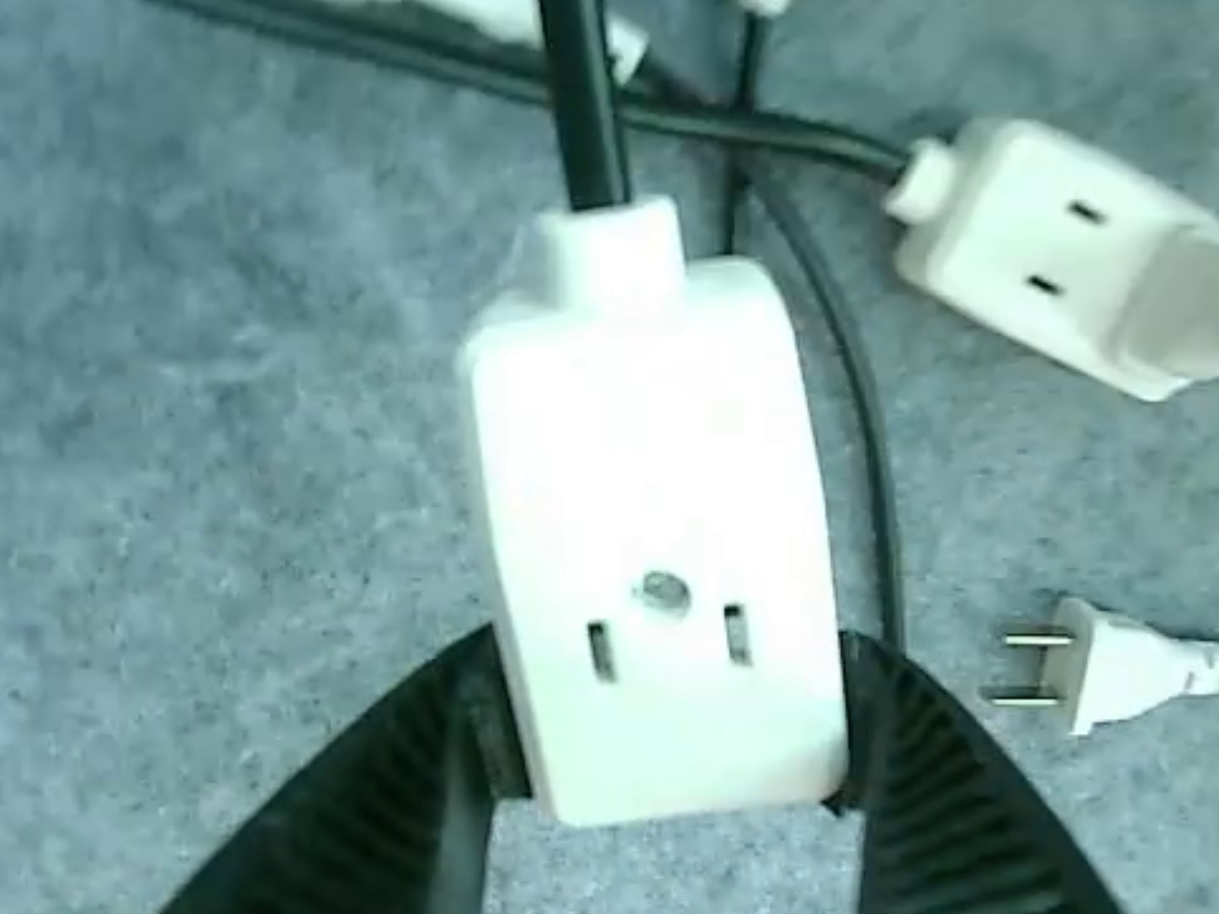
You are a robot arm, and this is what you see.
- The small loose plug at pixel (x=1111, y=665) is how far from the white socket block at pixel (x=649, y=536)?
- I get 0.138m.
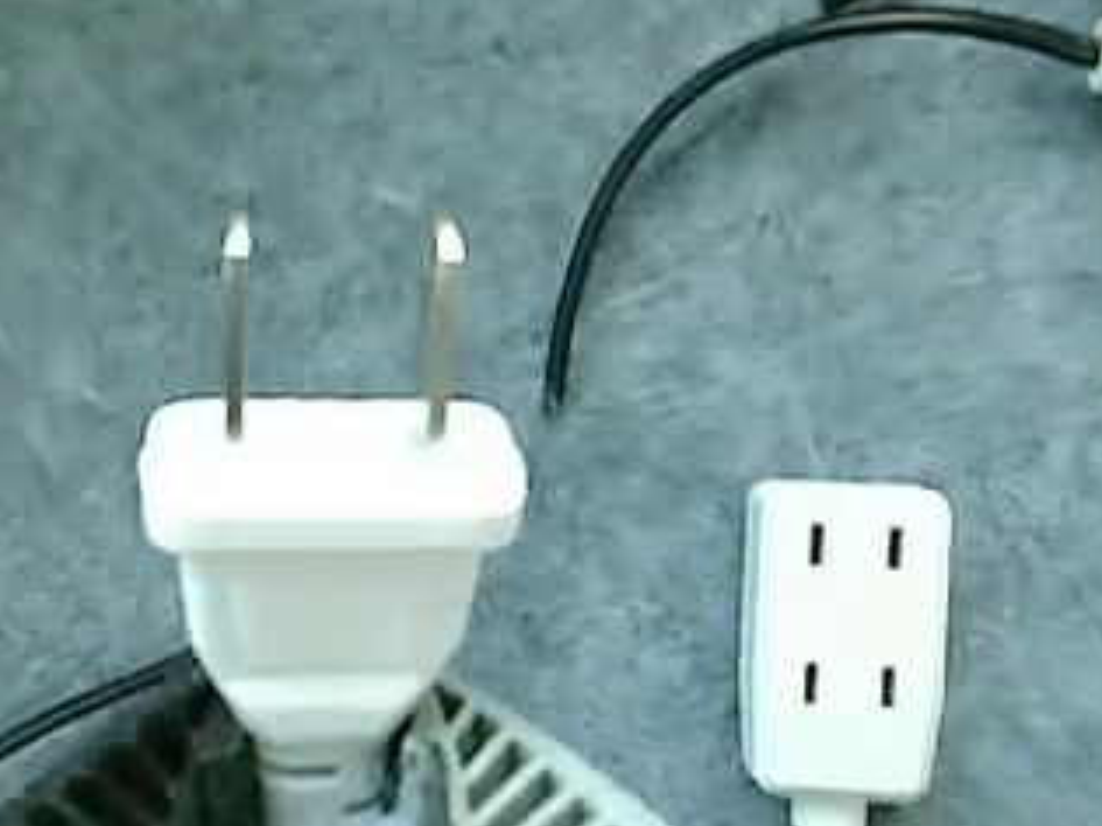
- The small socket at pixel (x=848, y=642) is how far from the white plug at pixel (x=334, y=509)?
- I get 0.169m.
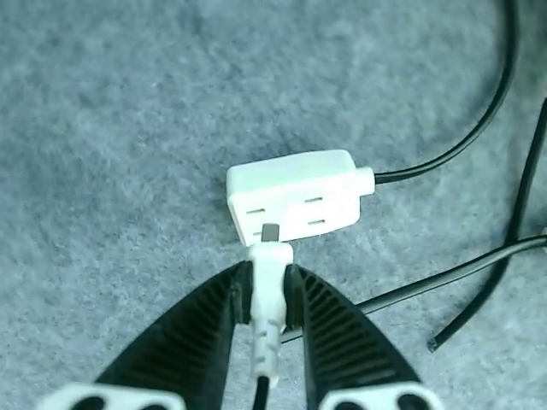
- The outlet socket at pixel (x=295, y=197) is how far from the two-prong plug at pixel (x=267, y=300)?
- I get 0.041m.
